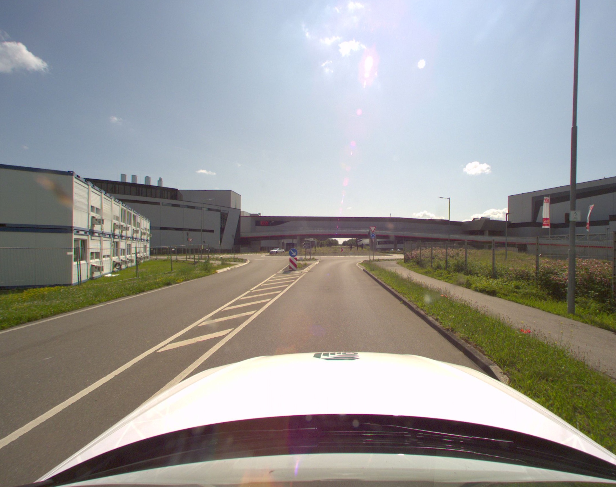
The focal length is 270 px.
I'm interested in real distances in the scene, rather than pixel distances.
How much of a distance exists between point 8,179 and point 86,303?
10140 millimetres

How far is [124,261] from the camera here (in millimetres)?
24225

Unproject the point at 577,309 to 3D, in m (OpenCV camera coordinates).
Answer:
(6.67, 1.61, 6.11)

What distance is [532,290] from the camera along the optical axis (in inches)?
309

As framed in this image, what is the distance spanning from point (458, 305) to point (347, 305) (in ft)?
8.78

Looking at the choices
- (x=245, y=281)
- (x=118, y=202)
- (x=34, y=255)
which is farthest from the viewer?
(x=118, y=202)

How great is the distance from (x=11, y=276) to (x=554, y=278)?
21894 mm

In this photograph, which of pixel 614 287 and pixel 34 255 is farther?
pixel 34 255

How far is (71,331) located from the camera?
570 cm

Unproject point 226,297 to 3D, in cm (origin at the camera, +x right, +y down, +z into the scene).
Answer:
(-254, 171, 898)

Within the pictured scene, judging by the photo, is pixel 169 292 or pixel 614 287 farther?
pixel 169 292

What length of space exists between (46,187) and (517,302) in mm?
20126

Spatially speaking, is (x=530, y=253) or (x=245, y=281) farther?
(x=245, y=281)

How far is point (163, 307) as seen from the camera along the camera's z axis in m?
7.71

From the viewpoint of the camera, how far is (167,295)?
9729 mm

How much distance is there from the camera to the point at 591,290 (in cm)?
650

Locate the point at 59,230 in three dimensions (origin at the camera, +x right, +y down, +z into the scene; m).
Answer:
(-11.86, -0.60, 14.38)

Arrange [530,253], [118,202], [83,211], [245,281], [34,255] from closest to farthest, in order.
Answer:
[530,253] → [245,281] → [34,255] → [83,211] → [118,202]

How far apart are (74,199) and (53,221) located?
1376 mm

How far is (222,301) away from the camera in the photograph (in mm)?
8277

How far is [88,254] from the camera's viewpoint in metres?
16.6

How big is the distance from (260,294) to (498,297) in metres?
7.82

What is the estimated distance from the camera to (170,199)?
241 feet
